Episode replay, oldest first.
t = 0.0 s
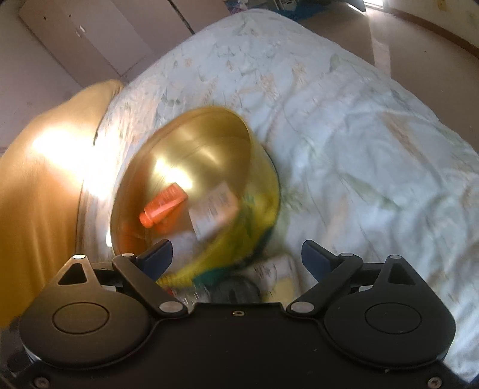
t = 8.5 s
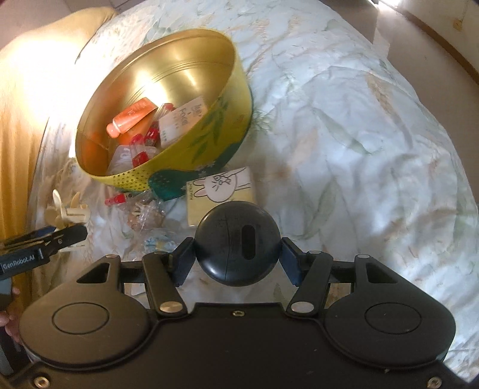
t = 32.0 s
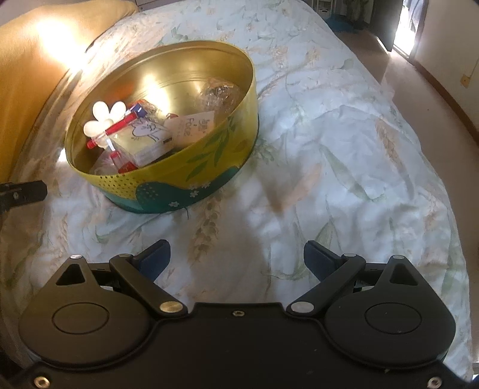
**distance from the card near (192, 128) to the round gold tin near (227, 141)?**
7.4 cm

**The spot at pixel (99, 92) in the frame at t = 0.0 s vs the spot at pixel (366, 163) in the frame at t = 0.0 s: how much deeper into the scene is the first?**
55.2 cm

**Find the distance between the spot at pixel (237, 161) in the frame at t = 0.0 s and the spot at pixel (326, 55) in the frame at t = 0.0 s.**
29.8 cm

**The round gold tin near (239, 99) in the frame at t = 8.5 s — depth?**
24.0 cm

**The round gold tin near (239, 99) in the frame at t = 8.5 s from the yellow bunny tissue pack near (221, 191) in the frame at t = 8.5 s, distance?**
10.7 cm

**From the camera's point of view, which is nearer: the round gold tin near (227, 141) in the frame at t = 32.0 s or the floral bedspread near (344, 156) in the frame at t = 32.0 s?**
the round gold tin

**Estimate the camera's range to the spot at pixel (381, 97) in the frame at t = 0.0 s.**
26.9 cm

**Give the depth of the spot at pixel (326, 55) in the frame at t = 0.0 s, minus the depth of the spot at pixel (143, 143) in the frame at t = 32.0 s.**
15.8 cm

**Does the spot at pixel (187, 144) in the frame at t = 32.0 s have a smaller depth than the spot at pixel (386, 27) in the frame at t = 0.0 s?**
yes

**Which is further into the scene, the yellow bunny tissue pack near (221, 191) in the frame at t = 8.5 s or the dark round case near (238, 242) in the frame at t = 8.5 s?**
the yellow bunny tissue pack

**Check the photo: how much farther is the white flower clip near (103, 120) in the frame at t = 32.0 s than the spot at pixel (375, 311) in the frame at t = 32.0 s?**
23.2 cm

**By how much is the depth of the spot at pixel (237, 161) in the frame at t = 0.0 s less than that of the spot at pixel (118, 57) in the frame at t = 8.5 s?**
10.6 cm

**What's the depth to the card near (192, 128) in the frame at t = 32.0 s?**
26.4 cm

